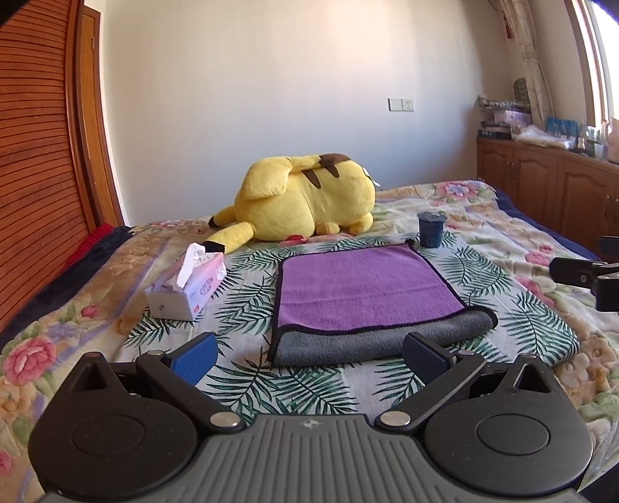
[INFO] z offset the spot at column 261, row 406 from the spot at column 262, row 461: 9 inches
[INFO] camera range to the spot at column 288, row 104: 58 inches
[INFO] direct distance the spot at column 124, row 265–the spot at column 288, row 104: 52 inches
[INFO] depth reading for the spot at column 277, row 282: 20 inches
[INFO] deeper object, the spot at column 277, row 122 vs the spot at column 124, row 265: The spot at column 277, row 122
